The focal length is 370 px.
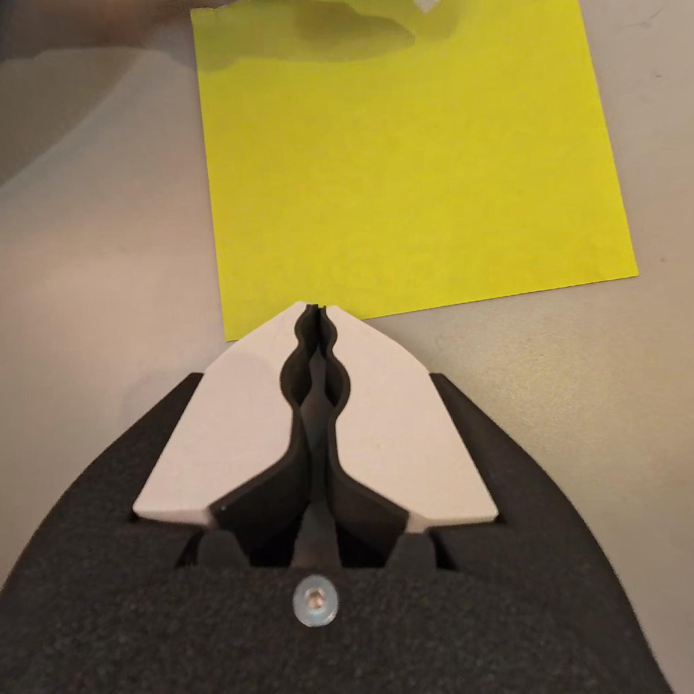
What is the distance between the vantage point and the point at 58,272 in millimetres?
153

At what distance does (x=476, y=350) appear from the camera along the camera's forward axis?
0.464ft

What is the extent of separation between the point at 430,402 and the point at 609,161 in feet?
0.424

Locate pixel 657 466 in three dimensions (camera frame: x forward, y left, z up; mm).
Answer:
(134, -102, -40)

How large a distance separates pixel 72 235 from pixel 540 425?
0.204 m

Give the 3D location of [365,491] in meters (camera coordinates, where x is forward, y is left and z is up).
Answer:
(0.068, -0.003, -0.026)

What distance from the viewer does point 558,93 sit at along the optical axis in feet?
0.499

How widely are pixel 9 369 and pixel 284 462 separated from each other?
153 mm

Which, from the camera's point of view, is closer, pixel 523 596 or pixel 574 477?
pixel 523 596

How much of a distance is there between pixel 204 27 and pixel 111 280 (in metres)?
0.124

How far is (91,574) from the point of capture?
2.07 inches

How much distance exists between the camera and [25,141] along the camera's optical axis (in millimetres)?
162

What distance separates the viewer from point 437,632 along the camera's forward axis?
48mm

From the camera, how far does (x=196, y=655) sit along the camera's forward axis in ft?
0.142

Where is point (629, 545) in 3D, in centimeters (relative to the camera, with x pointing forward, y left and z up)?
(13.1, -9.2, -6.5)

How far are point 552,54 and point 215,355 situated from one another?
7.10 inches

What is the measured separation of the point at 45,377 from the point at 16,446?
3.0 centimetres

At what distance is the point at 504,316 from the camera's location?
14.3 cm

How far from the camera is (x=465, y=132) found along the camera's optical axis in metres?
0.152
